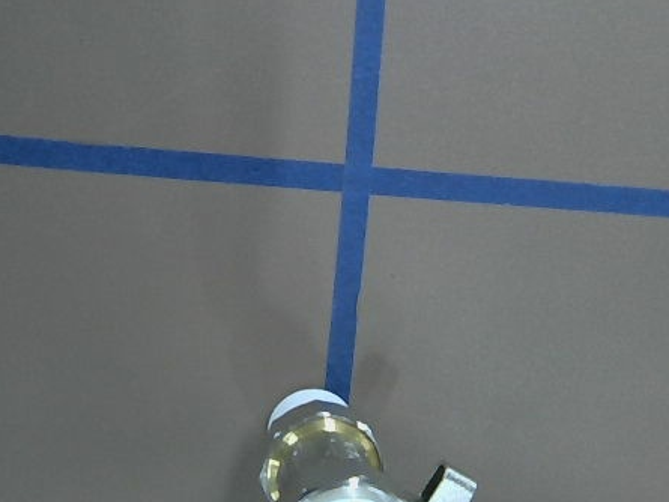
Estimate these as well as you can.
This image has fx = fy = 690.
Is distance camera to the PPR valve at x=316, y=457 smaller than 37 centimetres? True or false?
true
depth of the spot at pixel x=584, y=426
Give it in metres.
0.269
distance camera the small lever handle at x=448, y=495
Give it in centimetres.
21.3
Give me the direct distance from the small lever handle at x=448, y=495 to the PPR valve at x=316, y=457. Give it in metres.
0.042
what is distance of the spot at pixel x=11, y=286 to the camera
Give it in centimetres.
24.6
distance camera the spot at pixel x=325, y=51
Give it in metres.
0.243
